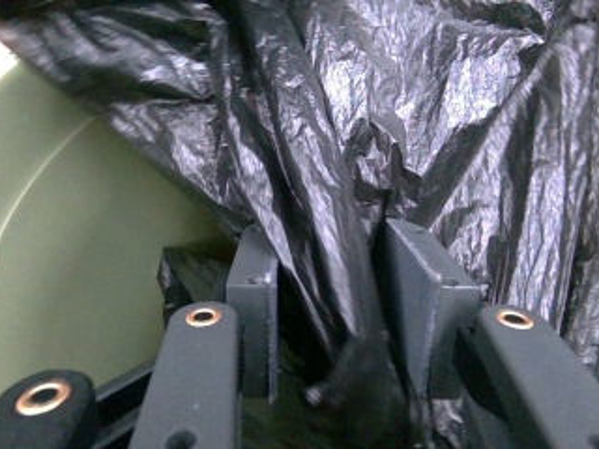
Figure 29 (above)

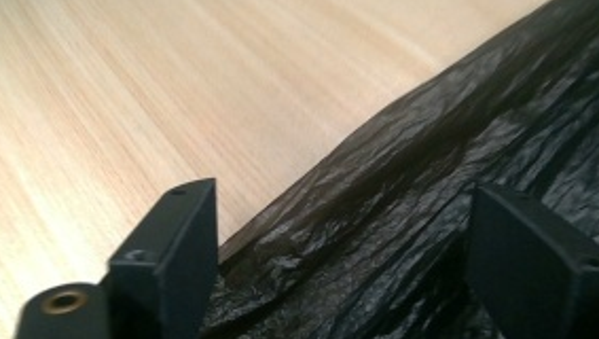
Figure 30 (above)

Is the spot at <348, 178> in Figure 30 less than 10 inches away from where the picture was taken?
Yes.

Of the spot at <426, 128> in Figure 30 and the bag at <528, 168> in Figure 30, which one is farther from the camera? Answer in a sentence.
Of the bag at <528, 168> in Figure 30 and the spot at <426, 128> in Figure 30, the more distant from the viewpoint is the spot at <426, 128> in Figure 30.

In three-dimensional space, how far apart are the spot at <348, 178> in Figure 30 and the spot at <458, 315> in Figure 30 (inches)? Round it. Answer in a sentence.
The direct distance between the spot at <348, 178> in Figure 30 and the spot at <458, 315> in Figure 30 works out to 2 inches.

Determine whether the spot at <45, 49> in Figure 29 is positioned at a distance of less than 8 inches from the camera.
Yes.

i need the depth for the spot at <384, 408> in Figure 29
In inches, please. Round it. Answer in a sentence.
Measured from the camera, the spot at <384, 408> in Figure 29 is 3 inches away.

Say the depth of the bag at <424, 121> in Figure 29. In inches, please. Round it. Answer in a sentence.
The camera sees the bag at <424, 121> in Figure 29 at a depth of 5 inches.

